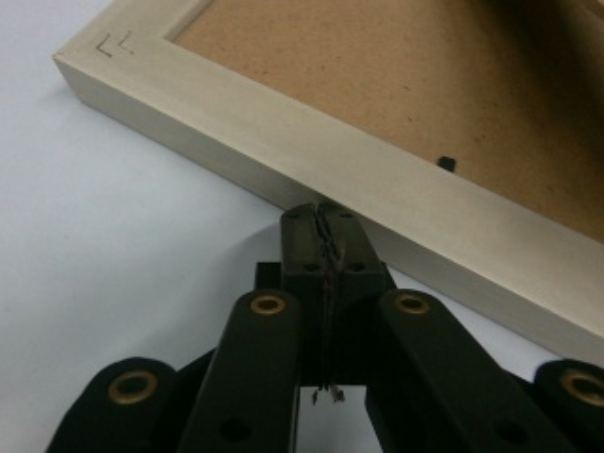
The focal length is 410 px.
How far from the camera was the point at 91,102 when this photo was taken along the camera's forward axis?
125 mm

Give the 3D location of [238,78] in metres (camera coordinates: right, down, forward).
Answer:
(-0.018, -0.042, 0.113)

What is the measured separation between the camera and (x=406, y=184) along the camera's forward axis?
4.05 inches

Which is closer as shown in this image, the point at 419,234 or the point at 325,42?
the point at 419,234

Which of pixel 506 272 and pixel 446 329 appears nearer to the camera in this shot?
pixel 446 329

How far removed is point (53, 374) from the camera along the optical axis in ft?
0.310

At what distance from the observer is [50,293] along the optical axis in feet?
0.339

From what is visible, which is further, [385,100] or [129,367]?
[385,100]

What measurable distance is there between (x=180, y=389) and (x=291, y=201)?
0.062m

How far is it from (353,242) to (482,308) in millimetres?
43

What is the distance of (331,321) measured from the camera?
0.078 m

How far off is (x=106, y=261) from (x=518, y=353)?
11.0cm

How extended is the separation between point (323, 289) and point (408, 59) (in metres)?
0.089

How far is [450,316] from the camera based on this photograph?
0.071 metres

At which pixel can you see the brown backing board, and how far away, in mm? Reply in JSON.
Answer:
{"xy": [406, 85], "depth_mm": 126}

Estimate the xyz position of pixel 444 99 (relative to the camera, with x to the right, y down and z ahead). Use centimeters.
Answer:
(4.3, -3.8, 12.6)

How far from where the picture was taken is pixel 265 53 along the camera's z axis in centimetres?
12.5

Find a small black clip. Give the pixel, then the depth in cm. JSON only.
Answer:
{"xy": [446, 163], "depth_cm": 11.3}

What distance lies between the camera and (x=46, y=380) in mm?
94
